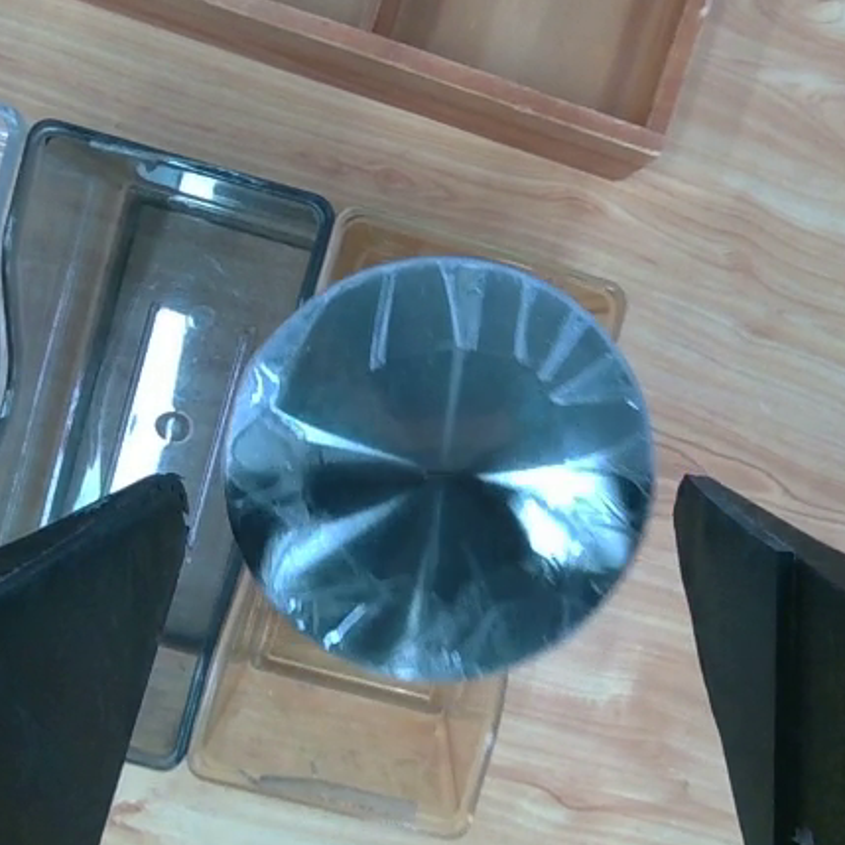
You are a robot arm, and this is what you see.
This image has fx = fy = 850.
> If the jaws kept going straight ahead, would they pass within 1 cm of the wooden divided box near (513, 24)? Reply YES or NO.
NO
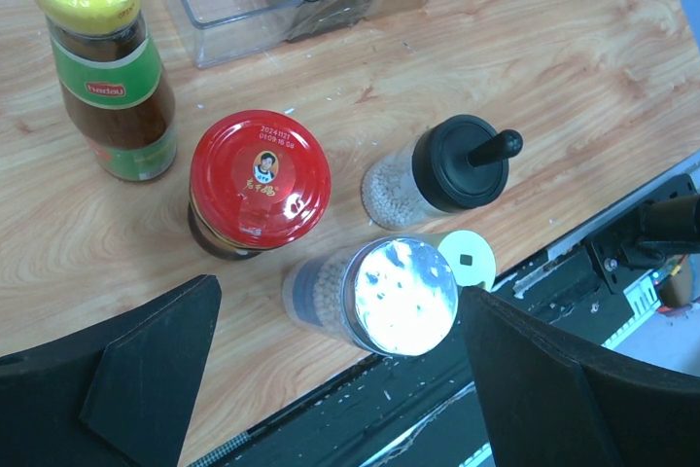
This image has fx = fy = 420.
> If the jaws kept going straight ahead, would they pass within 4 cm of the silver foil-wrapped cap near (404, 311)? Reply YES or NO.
NO
